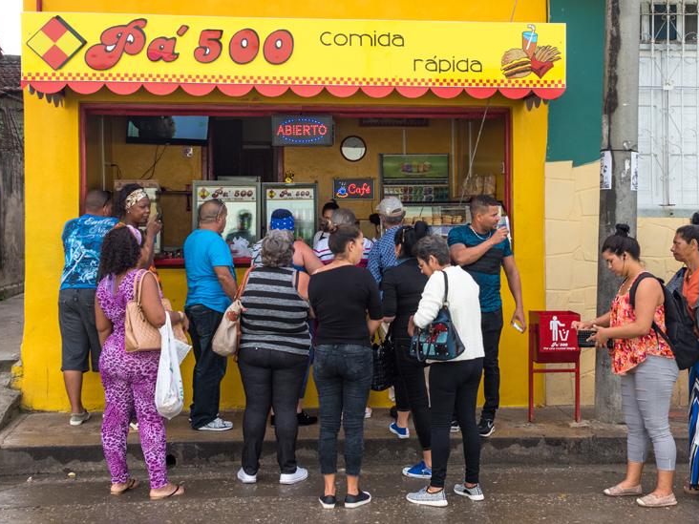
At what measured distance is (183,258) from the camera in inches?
290

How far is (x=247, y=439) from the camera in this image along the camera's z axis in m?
5.76

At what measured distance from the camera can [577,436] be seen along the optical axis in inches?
256

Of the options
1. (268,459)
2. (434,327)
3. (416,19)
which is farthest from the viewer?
(416,19)

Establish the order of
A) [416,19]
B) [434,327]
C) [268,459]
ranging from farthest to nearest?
1. [416,19]
2. [268,459]
3. [434,327]

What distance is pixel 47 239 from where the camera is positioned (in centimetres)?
718

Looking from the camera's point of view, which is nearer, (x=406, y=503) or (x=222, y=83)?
(x=406, y=503)

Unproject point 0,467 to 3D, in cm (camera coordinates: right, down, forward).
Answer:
(-252, 148, 616)

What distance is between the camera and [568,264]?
7.59m

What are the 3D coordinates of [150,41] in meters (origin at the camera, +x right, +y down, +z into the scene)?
(-1.53, -1.69, 6.52)

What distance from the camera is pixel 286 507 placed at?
211 inches

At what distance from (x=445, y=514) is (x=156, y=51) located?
158 inches

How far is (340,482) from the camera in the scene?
19.5ft

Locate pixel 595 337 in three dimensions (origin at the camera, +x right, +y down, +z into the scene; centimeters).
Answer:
(158, 48, 540)

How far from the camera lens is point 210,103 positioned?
24.1ft

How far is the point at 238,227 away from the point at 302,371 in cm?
246

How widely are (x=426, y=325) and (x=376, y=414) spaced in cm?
235

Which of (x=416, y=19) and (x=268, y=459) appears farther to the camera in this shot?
(x=416, y=19)

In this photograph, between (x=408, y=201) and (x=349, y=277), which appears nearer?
(x=349, y=277)

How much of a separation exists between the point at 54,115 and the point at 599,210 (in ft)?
15.3

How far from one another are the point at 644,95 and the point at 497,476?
3.89m

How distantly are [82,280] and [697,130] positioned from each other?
18.5ft

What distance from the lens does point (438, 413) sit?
17.2 feet
